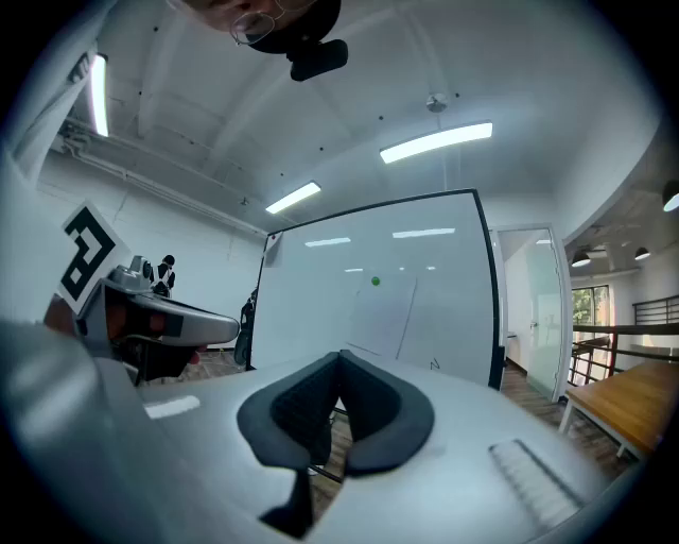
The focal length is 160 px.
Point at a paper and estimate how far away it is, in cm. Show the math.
Location: (383, 303)
Endpoints: (371, 352), (390, 273)
Size in the image = √((390 − 371)² + (352 − 273)²) = 81 px
True size ≈ 29.5 cm
Distance = focal length × true size / size in the image = 160 × 29.5 / 81 = 58.3 cm
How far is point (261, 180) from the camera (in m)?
2.906
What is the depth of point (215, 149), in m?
2.102
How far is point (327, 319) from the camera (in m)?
0.661
